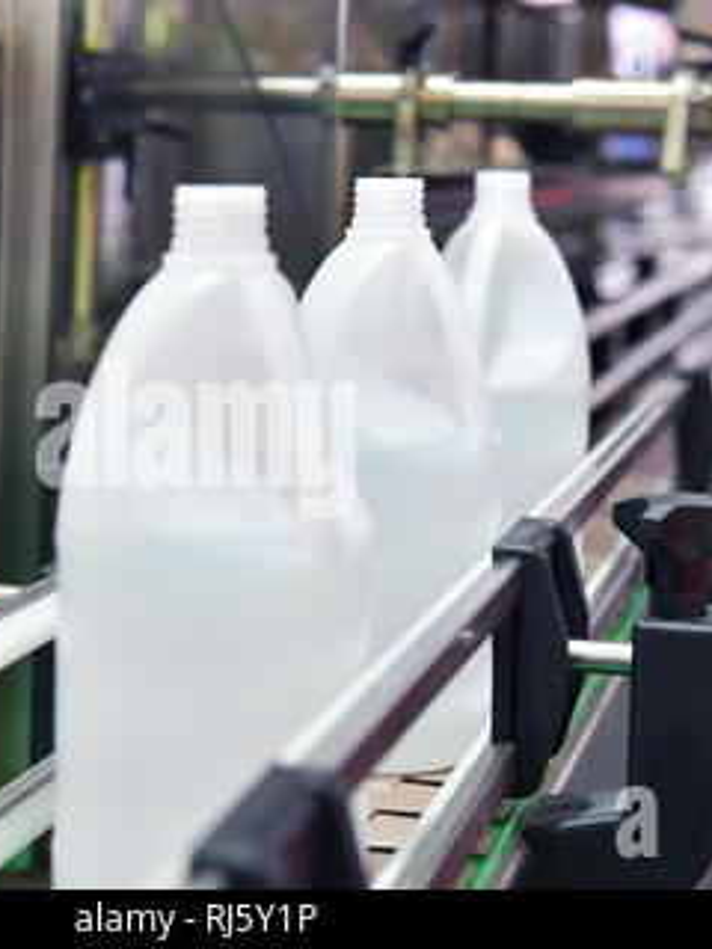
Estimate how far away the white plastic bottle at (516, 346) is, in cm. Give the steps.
Endpoints: (487, 169), (556, 484)
True span ~ 25.2 cm
Apparent span = sqrt((556 - 487)**2 + (484 - 169)**2) = 322 px
Focal length ~ 1690 px
Depth = focal length * true span / apparent span = 1690 * 25.2 / 322 = 132.3 cm
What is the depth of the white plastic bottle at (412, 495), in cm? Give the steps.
Endpoints: (363, 177), (461, 758)
True span ~ 35.9 cm
Apparent span = sqrt((461 - 363)**2 + (758 - 177)**2) = 589 px
Depth = focal length * true span / apparent span = 1690 * 35.9 / 589 = 103.0 cm
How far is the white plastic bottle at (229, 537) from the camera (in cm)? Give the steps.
Endpoints: (181, 185), (168, 885)
True span ~ 30.7 cm
Apparent span = sqrt((181 - 168)**2 + (885 - 185)**2) = 700 px
Depth = focal length * true span / apparent span = 1690 * 30.7 / 700 = 74.1 cm
